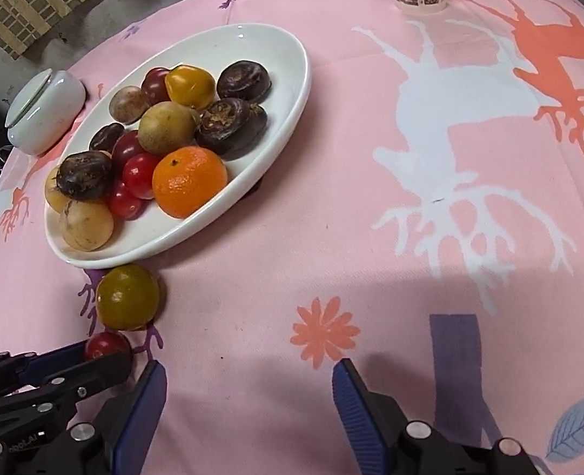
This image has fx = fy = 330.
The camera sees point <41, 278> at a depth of 25.1 centimetres.
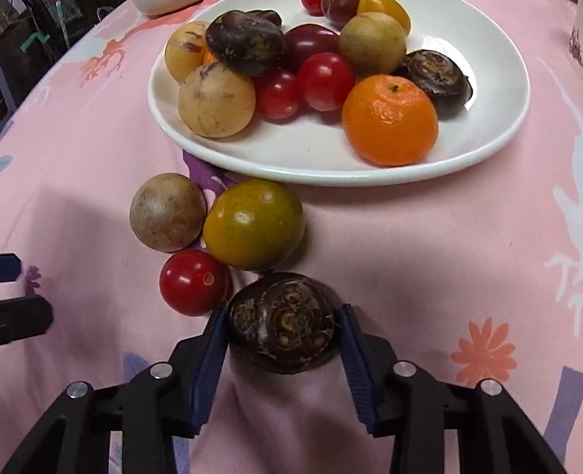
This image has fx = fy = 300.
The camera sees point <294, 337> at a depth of 10.5 centimetres.
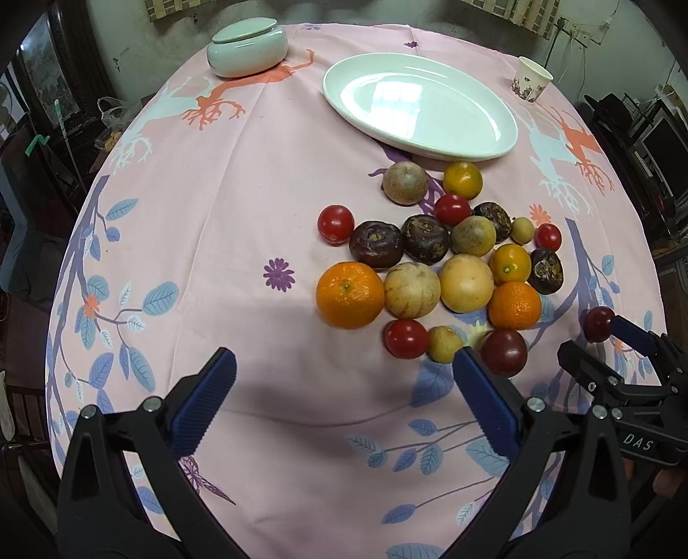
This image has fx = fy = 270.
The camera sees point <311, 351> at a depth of 18.3 centimetres.
